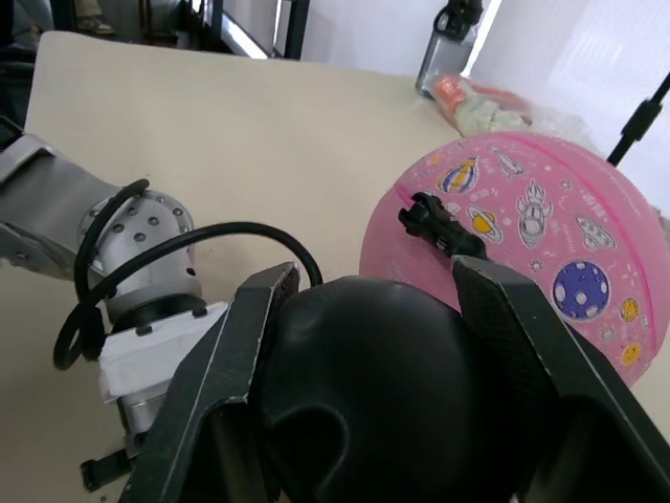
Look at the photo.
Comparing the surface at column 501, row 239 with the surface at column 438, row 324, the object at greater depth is the surface at column 501, row 239.
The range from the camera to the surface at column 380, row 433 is 6 cm.
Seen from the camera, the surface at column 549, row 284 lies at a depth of 17 cm.
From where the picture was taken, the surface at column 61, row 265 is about 22 cm away.
